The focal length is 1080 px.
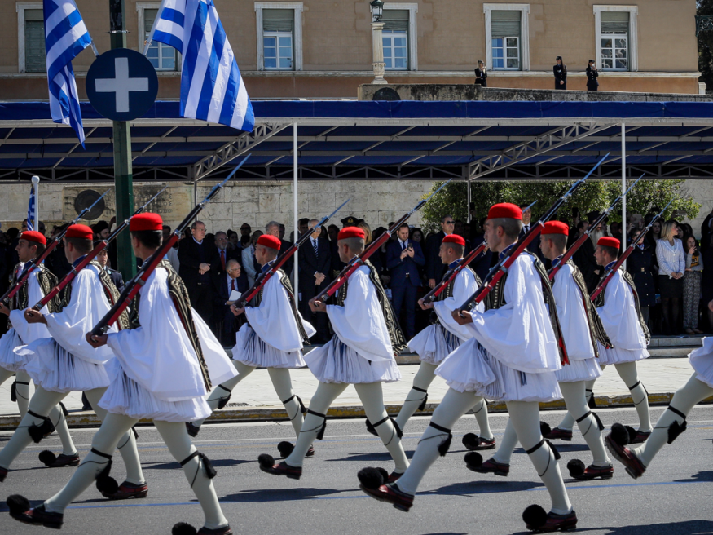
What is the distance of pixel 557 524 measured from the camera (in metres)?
6.56

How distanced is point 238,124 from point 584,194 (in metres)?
23.7

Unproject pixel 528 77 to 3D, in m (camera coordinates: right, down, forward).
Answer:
(6.51, -7.18, 40.85)

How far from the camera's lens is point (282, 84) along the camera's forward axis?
128 feet

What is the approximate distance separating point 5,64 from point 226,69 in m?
27.8

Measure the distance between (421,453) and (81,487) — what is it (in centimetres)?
201

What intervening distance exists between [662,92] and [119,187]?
1376 inches

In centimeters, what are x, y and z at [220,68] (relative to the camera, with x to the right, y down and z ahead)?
(-157, -230, 1260)

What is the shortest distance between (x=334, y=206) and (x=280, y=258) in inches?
1167

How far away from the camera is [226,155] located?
1973 cm

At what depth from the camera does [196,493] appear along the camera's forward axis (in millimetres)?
6273

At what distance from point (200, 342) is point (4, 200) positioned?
33704mm

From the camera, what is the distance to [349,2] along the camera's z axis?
39.5 m

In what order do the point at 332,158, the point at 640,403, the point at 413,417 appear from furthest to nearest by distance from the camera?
the point at 332,158 → the point at 413,417 → the point at 640,403

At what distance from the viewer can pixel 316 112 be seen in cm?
1636

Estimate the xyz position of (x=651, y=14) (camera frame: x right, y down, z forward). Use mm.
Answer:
(11481, -9853, 41789)

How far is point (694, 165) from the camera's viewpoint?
77.3 feet

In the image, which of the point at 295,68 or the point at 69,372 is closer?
the point at 69,372

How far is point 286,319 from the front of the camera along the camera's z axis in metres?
9.75

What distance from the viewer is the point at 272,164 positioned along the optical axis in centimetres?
2172

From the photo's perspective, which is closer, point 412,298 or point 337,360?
point 337,360

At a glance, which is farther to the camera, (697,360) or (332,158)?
(332,158)

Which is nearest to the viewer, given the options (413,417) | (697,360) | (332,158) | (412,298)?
(697,360)
